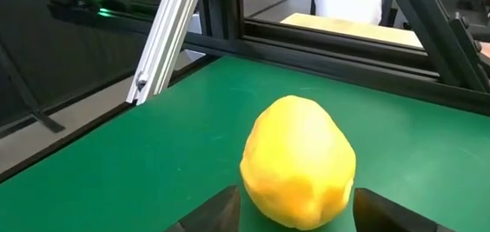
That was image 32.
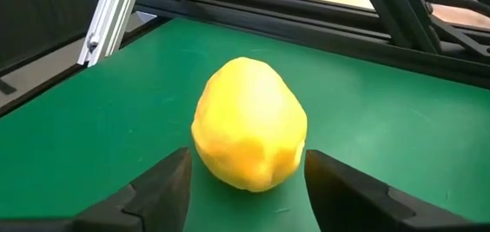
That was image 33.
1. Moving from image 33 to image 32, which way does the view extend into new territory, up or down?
up
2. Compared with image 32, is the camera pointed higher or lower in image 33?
lower
